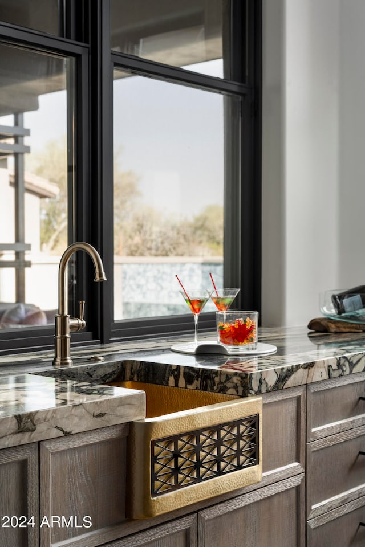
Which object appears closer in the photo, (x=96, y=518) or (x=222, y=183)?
(x=96, y=518)

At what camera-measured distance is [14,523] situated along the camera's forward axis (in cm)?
119

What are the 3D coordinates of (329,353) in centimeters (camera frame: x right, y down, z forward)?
(45, 24, 201)

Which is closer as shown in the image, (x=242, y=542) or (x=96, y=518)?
(x=96, y=518)

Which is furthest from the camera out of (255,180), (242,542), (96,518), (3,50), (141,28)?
(255,180)

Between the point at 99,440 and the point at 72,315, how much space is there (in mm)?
925

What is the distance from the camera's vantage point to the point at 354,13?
9.85 feet

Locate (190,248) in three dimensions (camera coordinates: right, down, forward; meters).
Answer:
(0.03, -0.10, 2.72)

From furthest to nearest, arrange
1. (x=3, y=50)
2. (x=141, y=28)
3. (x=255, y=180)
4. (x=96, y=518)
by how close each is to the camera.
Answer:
1. (x=255, y=180)
2. (x=141, y=28)
3. (x=3, y=50)
4. (x=96, y=518)

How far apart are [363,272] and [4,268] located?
1683mm

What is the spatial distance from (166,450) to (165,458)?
2 cm

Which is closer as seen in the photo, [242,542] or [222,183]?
[242,542]

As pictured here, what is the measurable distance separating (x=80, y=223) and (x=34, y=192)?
19 centimetres

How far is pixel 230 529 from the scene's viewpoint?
1.62m

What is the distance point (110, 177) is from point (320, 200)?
1090 millimetres

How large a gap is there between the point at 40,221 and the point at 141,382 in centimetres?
66

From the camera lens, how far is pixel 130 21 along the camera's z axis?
7.85 feet

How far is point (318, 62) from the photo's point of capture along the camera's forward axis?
2.92m

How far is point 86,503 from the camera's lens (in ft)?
4.29

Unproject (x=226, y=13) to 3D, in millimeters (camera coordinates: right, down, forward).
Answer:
(183, -1092, 2771)

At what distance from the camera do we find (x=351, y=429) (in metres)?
2.03

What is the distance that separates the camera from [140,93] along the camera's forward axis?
246cm

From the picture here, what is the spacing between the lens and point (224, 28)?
2768 mm
